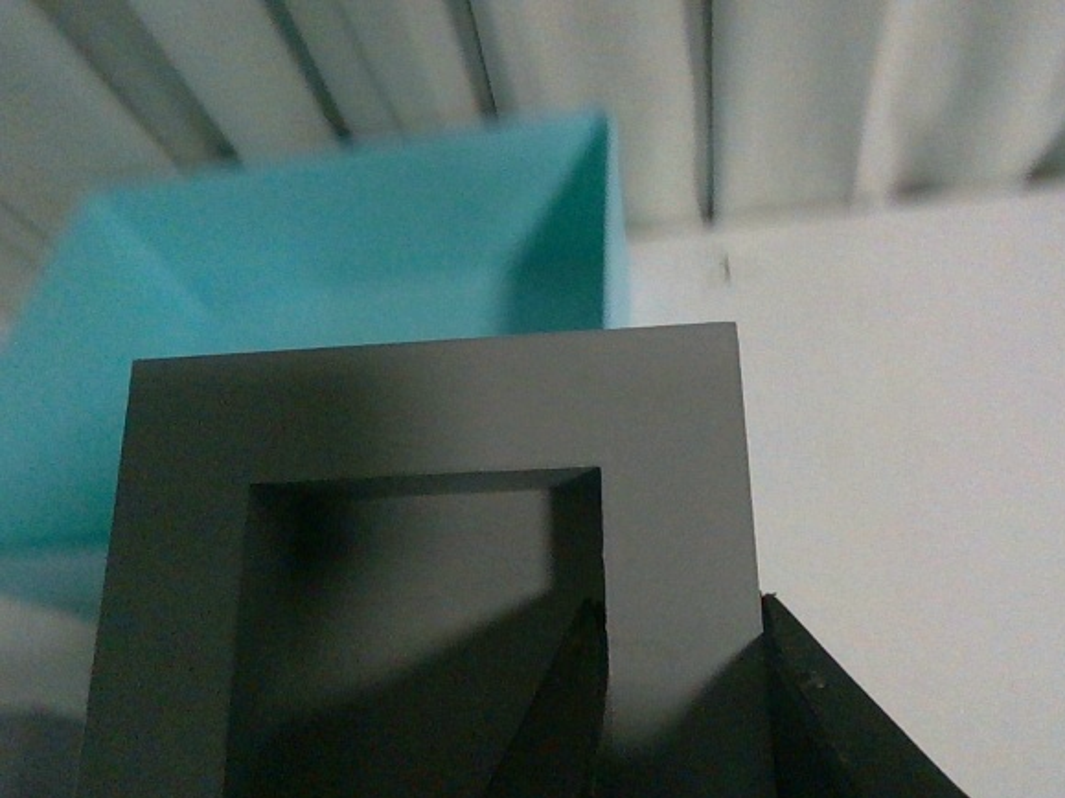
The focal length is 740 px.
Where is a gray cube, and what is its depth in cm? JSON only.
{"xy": [365, 534], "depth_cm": 10.7}
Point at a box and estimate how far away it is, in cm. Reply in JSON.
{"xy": [475, 234], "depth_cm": 43.3}
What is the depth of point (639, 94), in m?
0.377
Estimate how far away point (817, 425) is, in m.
0.376
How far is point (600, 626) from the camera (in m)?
0.092
